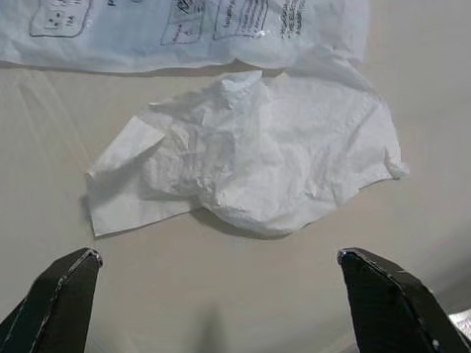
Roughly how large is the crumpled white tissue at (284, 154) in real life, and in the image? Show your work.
Physical span ≈ 15.0 cm
Opposite edges: (102, 153), (400, 155)
Span in pixels = sqrt((400 - 102)^2 + (155 - 153)^2) = 298 px
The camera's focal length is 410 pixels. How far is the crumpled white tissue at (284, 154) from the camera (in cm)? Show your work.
Distance = focal length * physical span / span in pixels = 410 * 15.0 / 298 = 20.6 cm
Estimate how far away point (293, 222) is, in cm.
20.3
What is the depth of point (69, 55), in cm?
29.1
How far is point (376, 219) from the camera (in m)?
0.20
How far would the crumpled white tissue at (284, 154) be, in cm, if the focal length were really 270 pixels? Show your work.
Distance = focal length * physical span / span in pixels = 270 * 15.0 / 298 = 13.6 cm
